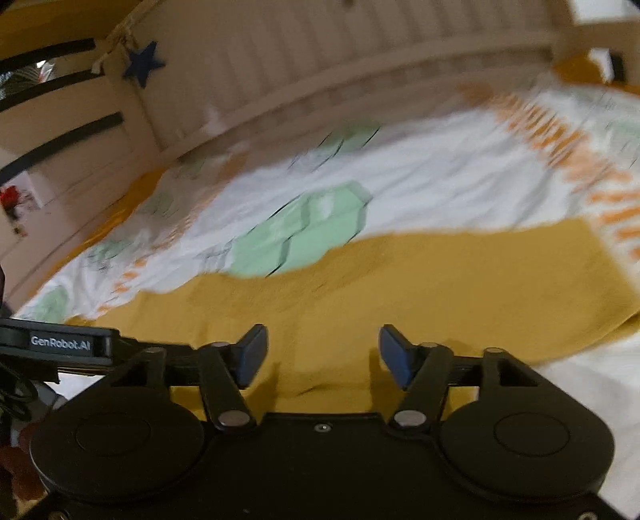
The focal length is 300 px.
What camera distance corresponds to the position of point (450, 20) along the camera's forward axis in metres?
0.733

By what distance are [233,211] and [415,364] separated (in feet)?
2.110

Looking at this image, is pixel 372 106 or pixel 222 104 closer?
pixel 372 106

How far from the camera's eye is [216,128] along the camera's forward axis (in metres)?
1.134

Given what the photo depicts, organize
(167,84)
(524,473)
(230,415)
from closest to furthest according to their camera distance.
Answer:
(524,473), (230,415), (167,84)

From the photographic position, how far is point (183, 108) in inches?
44.62

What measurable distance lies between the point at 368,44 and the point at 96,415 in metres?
1.188

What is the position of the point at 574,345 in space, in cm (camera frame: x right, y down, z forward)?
(15.1, 4.9, 12.8)

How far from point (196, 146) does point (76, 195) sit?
0.585 metres

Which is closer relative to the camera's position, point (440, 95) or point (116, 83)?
point (440, 95)

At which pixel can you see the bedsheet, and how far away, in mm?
(440, 188), 347 mm

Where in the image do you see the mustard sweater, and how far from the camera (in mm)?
[400,280], 239 mm

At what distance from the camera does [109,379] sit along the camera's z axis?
0.064 meters

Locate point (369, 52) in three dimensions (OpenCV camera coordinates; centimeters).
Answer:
(16.7, -76.9, 88.4)

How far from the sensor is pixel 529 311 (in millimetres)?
163

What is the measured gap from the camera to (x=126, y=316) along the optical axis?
40.2 cm

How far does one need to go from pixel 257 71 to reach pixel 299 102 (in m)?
0.225

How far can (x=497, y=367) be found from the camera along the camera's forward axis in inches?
2.94

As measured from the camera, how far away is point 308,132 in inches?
39.91
